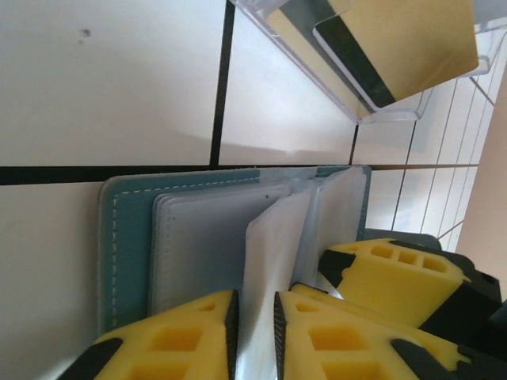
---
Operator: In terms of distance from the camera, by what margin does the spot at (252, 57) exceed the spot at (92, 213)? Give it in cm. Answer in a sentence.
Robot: Behind the spot at (92, 213), at a greater camera distance, sits the spot at (252, 57), by 2.7 centimeters.
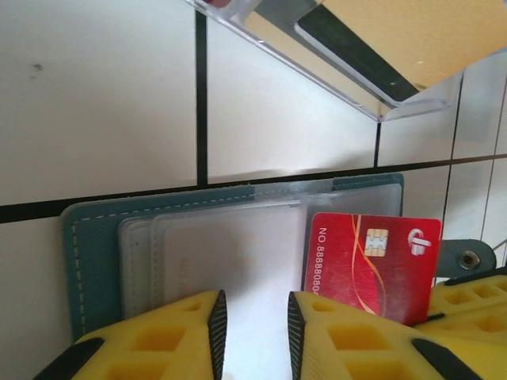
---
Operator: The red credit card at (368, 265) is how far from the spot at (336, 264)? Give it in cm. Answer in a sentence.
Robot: Measured in 3D, the distance from the spot at (336, 264) to the red credit card at (368, 265) is 1.3 centimeters.
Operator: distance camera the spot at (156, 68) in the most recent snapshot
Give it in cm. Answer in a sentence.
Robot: The spot at (156, 68) in the most recent snapshot has a depth from the camera of 8.3 centimeters.
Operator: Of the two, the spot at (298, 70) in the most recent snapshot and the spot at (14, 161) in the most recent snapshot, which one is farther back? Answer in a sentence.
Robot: Of the spot at (298, 70) in the most recent snapshot and the spot at (14, 161) in the most recent snapshot, the one farther from the camera is the spot at (298, 70) in the most recent snapshot.
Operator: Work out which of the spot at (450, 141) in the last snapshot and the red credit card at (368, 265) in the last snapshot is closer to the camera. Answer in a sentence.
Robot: Looking at the spot at (450, 141) in the last snapshot and the red credit card at (368, 265) in the last snapshot, the camera sits closer to the red credit card at (368, 265) in the last snapshot.
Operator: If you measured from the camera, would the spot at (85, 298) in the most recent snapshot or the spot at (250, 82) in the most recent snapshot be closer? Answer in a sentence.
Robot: Between the spot at (250, 82) in the most recent snapshot and the spot at (85, 298) in the most recent snapshot, the nearer to the camera turns out to be the spot at (85, 298) in the most recent snapshot.
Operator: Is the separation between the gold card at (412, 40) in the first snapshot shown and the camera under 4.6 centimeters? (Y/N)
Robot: N
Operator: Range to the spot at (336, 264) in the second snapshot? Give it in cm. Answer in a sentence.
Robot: From the lens, the spot at (336, 264) in the second snapshot is about 12.1 centimeters away.
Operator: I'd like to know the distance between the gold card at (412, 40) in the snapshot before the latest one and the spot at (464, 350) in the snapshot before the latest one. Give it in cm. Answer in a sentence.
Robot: From the gold card at (412, 40) in the snapshot before the latest one to the spot at (464, 350) in the snapshot before the latest one it is 10.9 centimeters.
